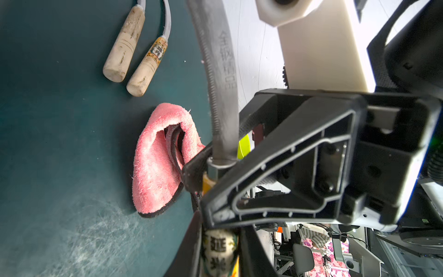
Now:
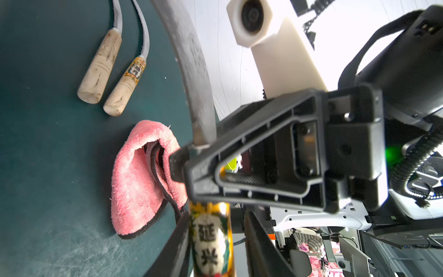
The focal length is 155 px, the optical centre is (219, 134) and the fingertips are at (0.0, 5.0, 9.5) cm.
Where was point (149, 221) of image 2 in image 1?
[167, 203]
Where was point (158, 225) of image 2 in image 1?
[174, 208]
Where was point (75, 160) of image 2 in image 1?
[100, 137]
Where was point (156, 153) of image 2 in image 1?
[176, 136]
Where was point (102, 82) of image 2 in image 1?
[127, 60]
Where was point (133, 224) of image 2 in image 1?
[153, 204]
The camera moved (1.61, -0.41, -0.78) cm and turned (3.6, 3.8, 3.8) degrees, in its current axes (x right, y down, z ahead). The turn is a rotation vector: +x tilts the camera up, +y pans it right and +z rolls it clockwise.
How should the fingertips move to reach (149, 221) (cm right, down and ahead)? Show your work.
In image 1: (167, 203)
Lens distortion: small
With the camera's turn undone = (167, 203) rotated by (-3.6, -3.8, -3.8) degrees = (159, 221)
Shift in x = 159 - 149 = 10 px
Pixels from centre = 159 - 219 = -60 px
Depth = (focal length * move right - pixels from centre * move ahead) / shift = (155 * 1.61 - (-60) * (-0.78)) / 10 = (249.55 - 46.8) / 10 = 202.75 / 10 = 20.3 cm
Right of the camera: about -9.2 cm
Down from the camera: about 10.6 cm
From the fingertips = (right, down, depth) - fingertips = (-9.2, 10.6, 20.3) - (0.0, 5.0, 9.5) = (-9.2, 5.6, 10.8) cm
Between the fingers? no
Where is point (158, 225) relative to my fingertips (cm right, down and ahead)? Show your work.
In image 1: (174, 208)
Lens distortion: small
With the camera's turn undone = (174, 208) rotated by (-3.6, -3.8, -3.8) degrees = (167, 225)
Shift in x = 167 - 158 = 9 px, too small to triangulate
Estimated depth: about 25.3 cm
Right of the camera: about -10.0 cm
Down from the camera: about 13.9 cm
From the fingertips = (right, down, depth) - fingertips = (-10.0, 13.9, 25.3) - (0.0, 5.0, 9.5) = (-10.0, 8.9, 15.8) cm
Between the fingers? no
